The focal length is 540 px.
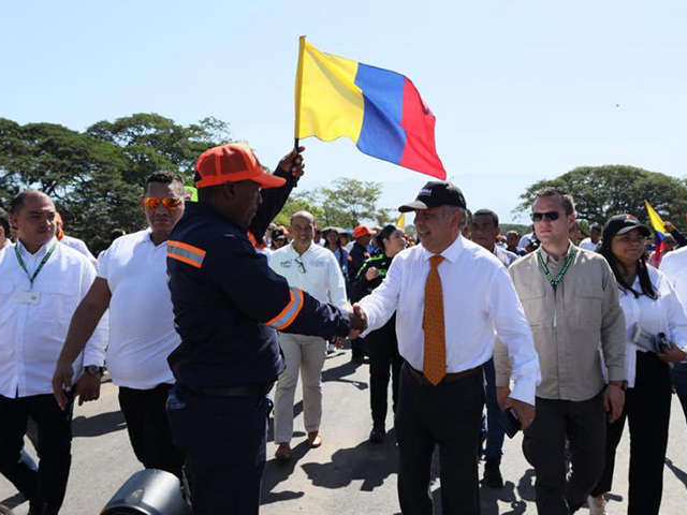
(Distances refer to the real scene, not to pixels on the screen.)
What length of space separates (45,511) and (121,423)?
2.73 m

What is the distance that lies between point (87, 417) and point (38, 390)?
3186 mm

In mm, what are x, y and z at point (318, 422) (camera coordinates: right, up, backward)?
(-262, -1713, -5644)

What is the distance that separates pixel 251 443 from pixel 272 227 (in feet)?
37.3

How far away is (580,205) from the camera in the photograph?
7069 centimetres

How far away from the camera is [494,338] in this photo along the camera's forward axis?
3.28 m

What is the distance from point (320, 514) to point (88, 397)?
1898 mm

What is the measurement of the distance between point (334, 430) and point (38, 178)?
42.4 m

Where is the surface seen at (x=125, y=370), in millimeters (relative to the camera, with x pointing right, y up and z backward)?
(-1350, -700, -3370)

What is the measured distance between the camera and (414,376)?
3.20 m

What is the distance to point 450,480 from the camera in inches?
118

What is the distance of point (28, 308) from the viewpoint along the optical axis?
145 inches

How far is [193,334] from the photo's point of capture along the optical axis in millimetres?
2438

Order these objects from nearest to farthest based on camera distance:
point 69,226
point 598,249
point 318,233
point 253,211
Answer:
point 253,211, point 598,249, point 318,233, point 69,226

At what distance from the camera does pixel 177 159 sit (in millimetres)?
53918

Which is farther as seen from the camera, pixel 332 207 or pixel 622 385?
pixel 332 207

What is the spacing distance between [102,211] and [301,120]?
1665 inches

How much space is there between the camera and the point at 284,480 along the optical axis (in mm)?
4780

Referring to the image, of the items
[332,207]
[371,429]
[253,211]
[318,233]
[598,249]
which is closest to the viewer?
[253,211]

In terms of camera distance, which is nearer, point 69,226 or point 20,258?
point 20,258

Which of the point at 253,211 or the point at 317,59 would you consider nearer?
the point at 253,211

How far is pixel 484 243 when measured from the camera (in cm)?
516

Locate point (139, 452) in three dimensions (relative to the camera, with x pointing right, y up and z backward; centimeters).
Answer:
(-131, -125, -349)
